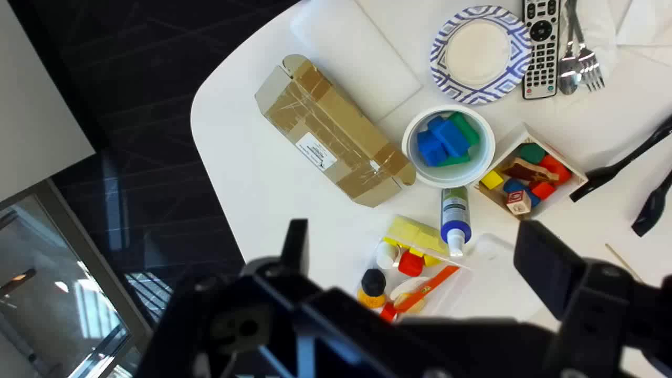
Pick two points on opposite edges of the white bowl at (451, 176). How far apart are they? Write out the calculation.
Real size ≈ 14.1 cm
Edge pixels: (414, 165), (487, 123)
Apparent size = √((487 − 414)² + (165 − 123)²) = 84 px
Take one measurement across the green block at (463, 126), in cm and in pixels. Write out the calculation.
Real size ≈ 6.6 cm
Edge pixels: (452, 113), (477, 143)
Apparent size = √((477 − 452)² + (143 − 113)²) = 39 px
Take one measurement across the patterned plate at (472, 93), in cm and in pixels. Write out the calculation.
Real size ≈ 14.9 cm
Edge pixels: (444, 25), (517, 84)
Apparent size = √((517 − 444)² + (84 − 25)²) = 94 px
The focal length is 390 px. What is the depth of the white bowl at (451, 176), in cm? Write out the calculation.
Distance = focal length × real size / apparent size = 390 × 14.1 / 84 = 65.5 cm
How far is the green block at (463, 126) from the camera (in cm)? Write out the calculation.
Distance = focal length × real size / apparent size = 390 × 6.6 / 39 = 66.0 cm
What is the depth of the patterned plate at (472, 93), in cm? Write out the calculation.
Distance = focal length × real size / apparent size = 390 × 14.9 / 94 = 61.8 cm
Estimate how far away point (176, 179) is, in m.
1.910
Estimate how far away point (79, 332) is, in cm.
271.5
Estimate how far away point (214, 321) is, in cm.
9.7
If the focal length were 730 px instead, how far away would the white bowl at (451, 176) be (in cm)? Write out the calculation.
Distance = focal length × real size / apparent size = 730 × 14.1 / 84 = 122.5 cm
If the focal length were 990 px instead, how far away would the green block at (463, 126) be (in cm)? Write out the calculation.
Distance = focal length × real size / apparent size = 990 × 6.6 / 39 = 167.5 cm
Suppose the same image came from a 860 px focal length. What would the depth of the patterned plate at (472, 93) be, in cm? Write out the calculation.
Distance = focal length × real size / apparent size = 860 × 14.9 / 94 = 136.3 cm
